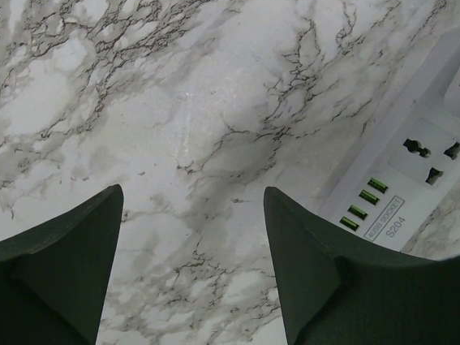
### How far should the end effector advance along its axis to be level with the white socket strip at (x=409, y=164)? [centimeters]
4.0 centimeters

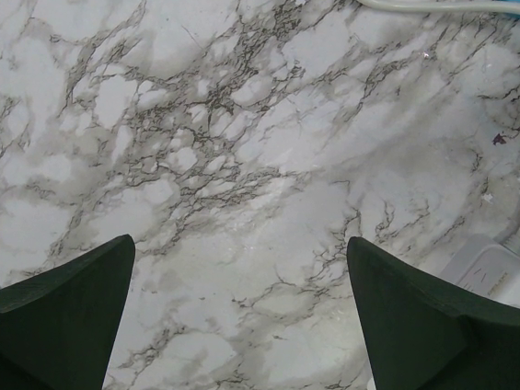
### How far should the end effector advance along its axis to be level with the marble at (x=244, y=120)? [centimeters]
18.5 centimeters

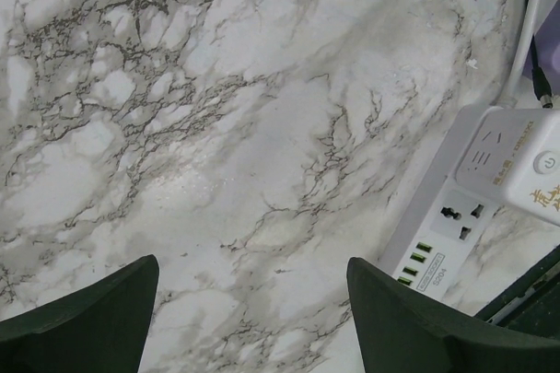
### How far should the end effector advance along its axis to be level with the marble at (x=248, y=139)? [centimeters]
14.6 centimeters

